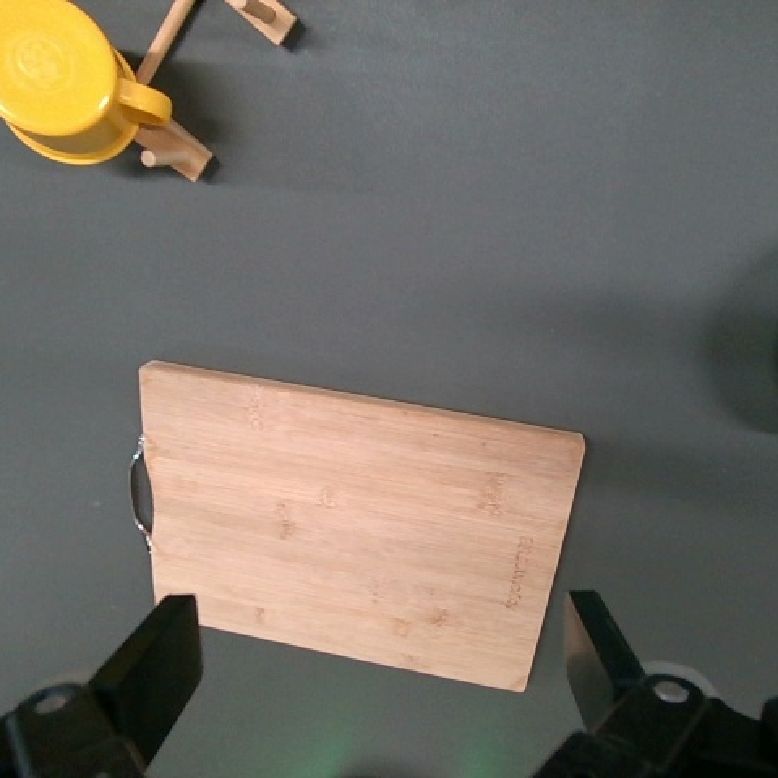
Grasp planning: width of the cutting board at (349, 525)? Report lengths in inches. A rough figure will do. Roughly 13 in.
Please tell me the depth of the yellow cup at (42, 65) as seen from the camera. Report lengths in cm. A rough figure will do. Estimated at 31 cm.
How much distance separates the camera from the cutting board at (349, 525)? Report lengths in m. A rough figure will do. About 0.49 m.
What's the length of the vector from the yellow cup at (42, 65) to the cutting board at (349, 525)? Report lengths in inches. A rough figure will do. It comes to 14 in.
